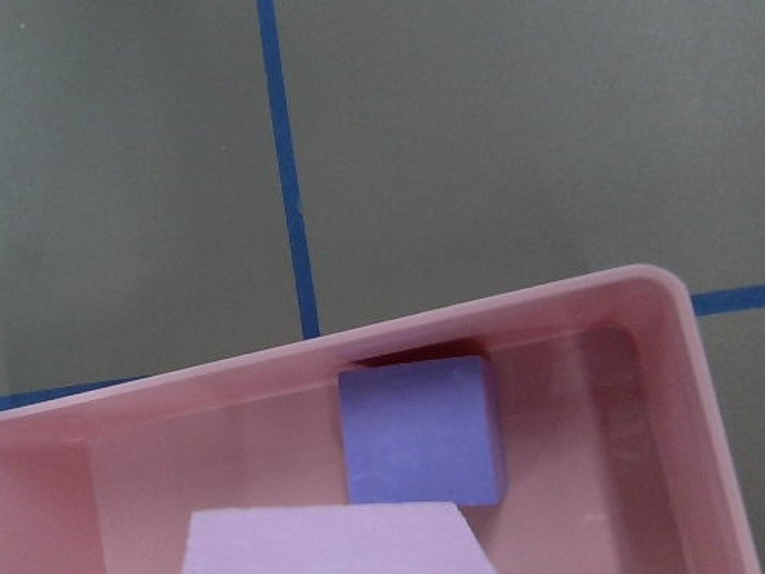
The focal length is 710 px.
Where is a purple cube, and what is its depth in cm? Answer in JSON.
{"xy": [417, 420], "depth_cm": 29.6}
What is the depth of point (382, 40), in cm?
37.5
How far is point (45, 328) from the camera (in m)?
0.451
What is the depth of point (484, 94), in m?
0.355
